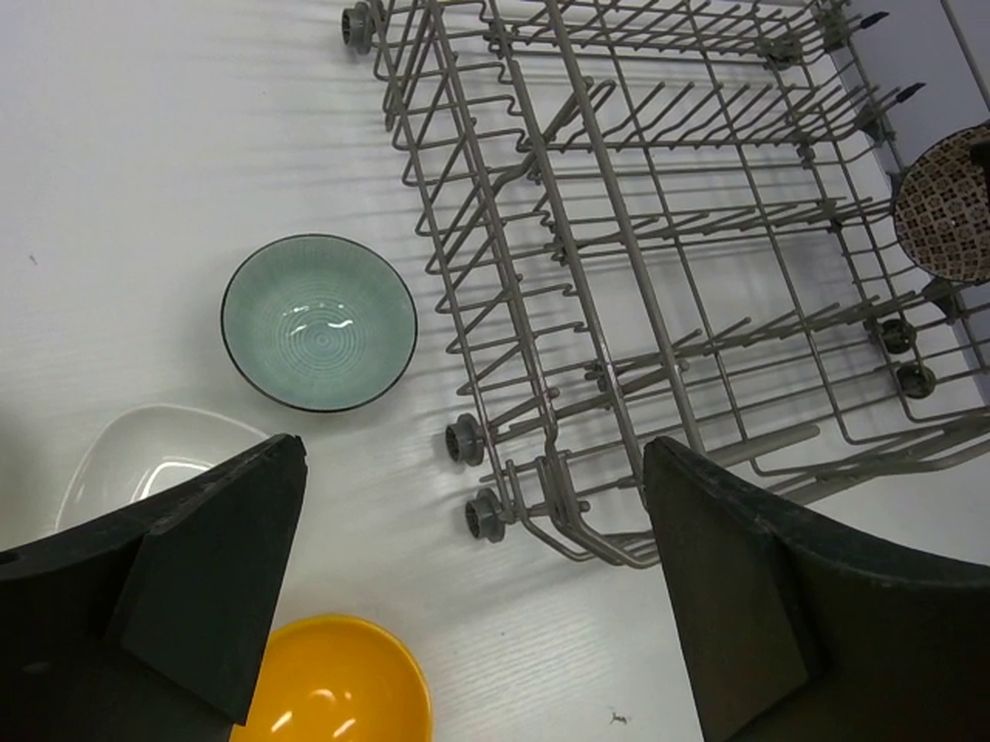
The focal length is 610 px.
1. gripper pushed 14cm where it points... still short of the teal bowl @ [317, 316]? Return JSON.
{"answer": true}
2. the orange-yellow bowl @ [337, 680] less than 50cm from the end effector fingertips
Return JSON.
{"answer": true}
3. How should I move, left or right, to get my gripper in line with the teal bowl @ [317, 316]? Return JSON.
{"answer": "left"}
